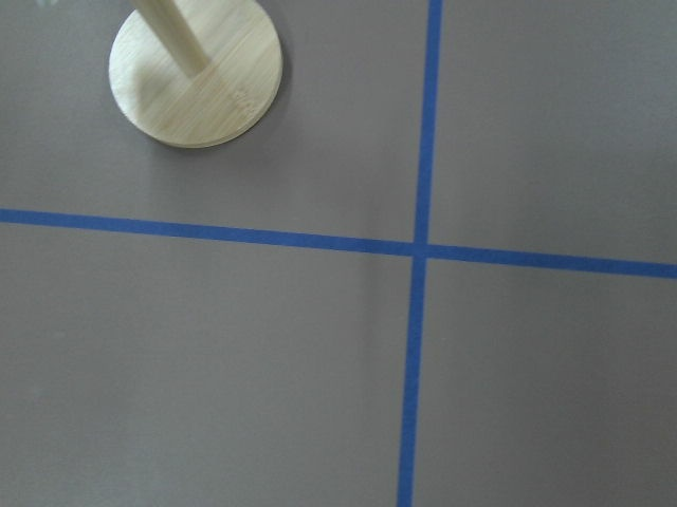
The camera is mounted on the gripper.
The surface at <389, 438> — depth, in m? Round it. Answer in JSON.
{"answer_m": 0.33}

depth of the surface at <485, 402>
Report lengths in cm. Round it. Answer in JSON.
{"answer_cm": 33}

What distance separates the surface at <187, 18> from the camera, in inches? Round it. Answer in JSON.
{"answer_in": 14}

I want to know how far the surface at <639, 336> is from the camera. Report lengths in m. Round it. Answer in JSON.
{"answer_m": 0.33}

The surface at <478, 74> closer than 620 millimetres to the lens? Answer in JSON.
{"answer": true}

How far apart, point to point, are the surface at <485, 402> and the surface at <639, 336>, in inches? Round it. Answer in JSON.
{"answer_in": 4}

